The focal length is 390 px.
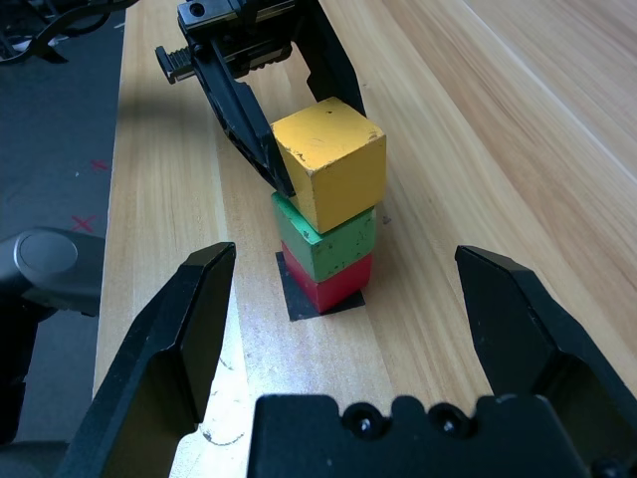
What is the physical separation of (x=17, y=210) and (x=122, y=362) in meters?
1.621

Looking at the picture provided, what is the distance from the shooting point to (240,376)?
23.0cm

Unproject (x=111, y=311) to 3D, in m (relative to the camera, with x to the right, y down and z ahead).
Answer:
(-0.132, 0.048, 0.257)

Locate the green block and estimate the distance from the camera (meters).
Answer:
[328,242], 0.195 meters

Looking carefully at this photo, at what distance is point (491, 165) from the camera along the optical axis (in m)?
0.310

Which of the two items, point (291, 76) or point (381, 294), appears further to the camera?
point (291, 76)

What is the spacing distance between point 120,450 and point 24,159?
1846 mm

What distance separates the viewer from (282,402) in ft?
0.203

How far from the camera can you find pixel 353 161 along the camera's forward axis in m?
0.170

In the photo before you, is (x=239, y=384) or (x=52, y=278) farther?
(x=52, y=278)

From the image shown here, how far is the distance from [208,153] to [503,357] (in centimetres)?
29.7

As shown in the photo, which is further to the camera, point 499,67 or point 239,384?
point 499,67

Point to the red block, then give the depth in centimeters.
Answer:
(332, 283), 22.7 centimeters

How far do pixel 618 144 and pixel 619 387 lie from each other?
1.058 feet

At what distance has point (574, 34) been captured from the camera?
0.406 m

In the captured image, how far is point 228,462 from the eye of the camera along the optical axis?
20.5 centimetres

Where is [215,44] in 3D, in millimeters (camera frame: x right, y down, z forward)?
(-46, -93, 186)

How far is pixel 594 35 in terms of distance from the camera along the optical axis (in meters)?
0.402

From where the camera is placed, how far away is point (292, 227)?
0.200 metres
